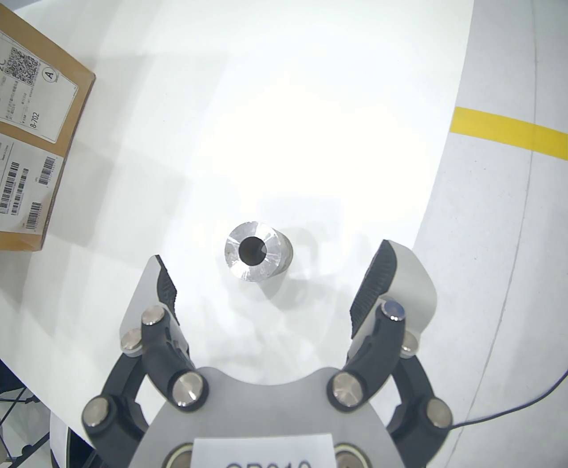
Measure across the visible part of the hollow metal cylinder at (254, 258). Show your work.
True size ≈ 3.6 cm
Opposite edges: (244, 280), (270, 227)
Size in pixels = √((270 - 244)² + (280 - 227)²) = 59 px
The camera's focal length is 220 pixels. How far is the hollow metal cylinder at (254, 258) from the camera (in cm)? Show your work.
Distance = focal length × true size / size in pixels = 220 × 3.6 / 59 = 13.4 cm
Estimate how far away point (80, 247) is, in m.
0.232
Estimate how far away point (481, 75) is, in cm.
68.2
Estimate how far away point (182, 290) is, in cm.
19.6
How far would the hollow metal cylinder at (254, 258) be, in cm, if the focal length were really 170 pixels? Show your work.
Distance = focal length × true size / size in pixels = 170 × 3.6 / 59 = 10.4 cm
